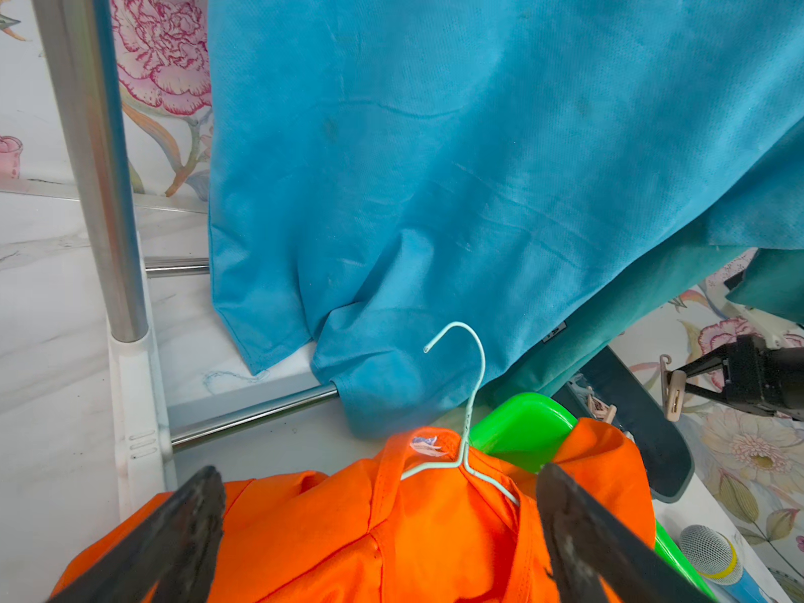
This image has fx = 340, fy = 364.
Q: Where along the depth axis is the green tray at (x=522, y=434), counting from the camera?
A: Looking through the camera, the green tray is about 0.348 meters away.
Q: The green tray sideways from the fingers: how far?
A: The TCP must translate sideways to align with the green tray, by 0.145 meters to the right.
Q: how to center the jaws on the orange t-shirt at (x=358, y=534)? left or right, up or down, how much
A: The in-plane displacement between the gripper axis and the orange t-shirt amounts to 0.013 meters to the left and 0.098 meters down.
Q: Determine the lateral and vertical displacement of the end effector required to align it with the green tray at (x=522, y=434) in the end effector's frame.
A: The alignment correction needed for the green tray at (x=522, y=434) in the gripper's frame is 0.145 meters to the right and 0.189 meters down.
